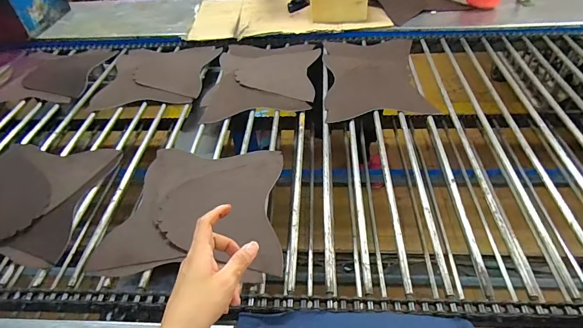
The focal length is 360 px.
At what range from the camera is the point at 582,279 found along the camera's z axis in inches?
31.34

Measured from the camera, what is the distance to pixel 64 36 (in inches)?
46.65

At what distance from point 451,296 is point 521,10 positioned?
3.587ft

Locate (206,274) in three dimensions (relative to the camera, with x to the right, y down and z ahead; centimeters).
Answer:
(-8.3, 10.7, 35.1)

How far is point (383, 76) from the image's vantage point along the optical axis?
93.1 cm

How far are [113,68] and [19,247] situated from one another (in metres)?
0.587

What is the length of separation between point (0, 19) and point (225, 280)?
3.833 feet

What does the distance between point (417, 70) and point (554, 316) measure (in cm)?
63.5

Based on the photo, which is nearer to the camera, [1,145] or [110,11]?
[1,145]

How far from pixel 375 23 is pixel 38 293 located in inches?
40.85

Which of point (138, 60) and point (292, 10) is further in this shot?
point (292, 10)

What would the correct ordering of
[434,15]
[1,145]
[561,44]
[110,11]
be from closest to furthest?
[1,145], [561,44], [434,15], [110,11]

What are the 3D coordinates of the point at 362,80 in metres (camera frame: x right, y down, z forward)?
(0.182, -0.214, 0.922)

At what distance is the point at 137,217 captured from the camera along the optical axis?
61.8cm

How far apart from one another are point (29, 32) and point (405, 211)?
128.8 cm

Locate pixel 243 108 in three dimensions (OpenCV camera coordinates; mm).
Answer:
(-115, -133, 863)

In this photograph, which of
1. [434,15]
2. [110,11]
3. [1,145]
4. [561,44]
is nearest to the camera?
[1,145]

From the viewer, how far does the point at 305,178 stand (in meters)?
1.085

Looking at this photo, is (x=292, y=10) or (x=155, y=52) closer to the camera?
(x=155, y=52)

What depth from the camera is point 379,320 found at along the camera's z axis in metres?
0.481

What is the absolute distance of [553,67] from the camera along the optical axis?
36.50 inches

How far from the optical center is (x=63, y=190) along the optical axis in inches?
27.27

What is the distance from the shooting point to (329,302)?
518 millimetres
